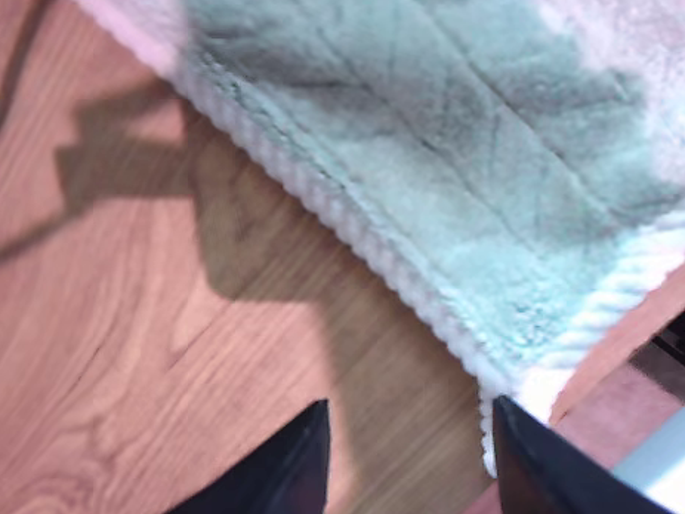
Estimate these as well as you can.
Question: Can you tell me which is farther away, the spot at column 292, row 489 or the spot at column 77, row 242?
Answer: the spot at column 77, row 242

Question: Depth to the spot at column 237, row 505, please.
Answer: 9.1 centimeters

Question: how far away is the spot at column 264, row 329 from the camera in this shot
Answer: 19.8 centimeters

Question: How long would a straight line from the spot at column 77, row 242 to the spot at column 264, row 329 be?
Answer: 5.9 centimeters

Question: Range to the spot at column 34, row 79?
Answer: 18.4 centimeters

